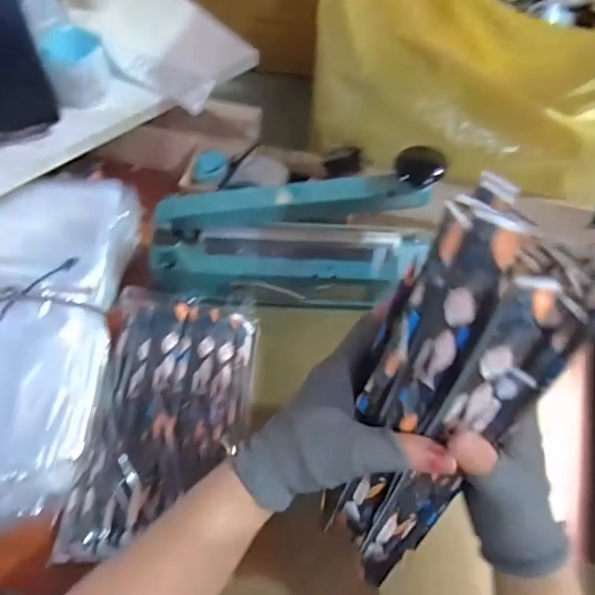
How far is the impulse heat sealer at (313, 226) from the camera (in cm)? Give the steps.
Edges: (149, 257), (429, 200)
Real size ≈ 29.0 cm
Size in the image = √((429 − 149)² + (257 − 200)²) = 286 px
Focal length ≈ 480 px
Depth = focal length × real size ÷ size in the image = 480 × 29.0 ÷ 286 = 48.7 cm
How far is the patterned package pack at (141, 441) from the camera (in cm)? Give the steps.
Edges: (166, 293), (98, 562)
Real size ≈ 27.2 cm
Size in the image = √((166 − 98)² + (562 − 293)²) = 277 px
Depth = focal length × real size ÷ size in the image = 480 × 27.2 ÷ 277 = 47.1 cm
